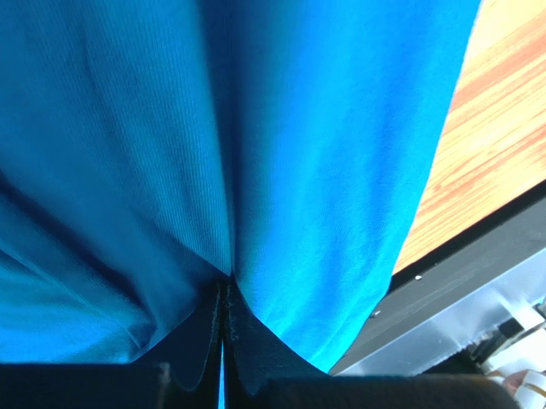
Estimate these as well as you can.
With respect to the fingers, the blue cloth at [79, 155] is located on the left.
